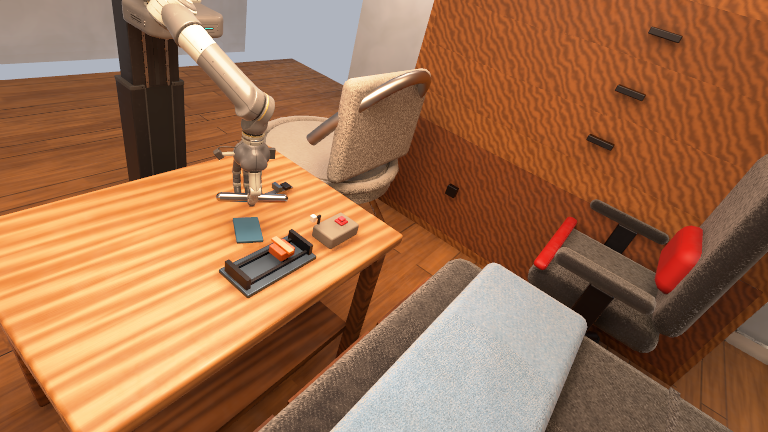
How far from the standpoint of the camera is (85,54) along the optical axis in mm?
3789

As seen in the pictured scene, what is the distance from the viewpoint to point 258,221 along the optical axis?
133.3cm

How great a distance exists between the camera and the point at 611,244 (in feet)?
7.18

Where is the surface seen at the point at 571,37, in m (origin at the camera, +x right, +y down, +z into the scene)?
(0.916, -0.872, 1.984)

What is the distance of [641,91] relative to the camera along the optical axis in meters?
1.89

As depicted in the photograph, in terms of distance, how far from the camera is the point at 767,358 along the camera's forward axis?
2.63 meters

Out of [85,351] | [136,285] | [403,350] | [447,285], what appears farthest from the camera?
[447,285]

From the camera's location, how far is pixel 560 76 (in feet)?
6.79

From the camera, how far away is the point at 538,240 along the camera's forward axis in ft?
8.02

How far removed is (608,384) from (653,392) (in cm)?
16.0

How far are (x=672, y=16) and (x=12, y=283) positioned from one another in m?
2.47

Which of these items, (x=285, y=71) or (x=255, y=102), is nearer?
(x=255, y=102)

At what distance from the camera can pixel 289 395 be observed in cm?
170.9

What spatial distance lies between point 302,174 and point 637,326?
1.52 m

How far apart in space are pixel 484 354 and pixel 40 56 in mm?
4424

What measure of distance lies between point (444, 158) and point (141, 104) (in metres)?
1.70

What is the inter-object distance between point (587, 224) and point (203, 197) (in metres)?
1.94

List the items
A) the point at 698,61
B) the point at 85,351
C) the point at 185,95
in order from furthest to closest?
the point at 185,95 → the point at 698,61 → the point at 85,351

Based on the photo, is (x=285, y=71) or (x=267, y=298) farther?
(x=285, y=71)

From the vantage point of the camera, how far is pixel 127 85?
160.1cm

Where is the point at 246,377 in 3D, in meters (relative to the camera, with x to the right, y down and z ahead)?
(-0.493, 0.579, 1.455)

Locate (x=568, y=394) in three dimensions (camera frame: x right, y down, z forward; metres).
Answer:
(0.552, 0.534, 1.216)

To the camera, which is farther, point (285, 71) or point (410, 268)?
point (285, 71)
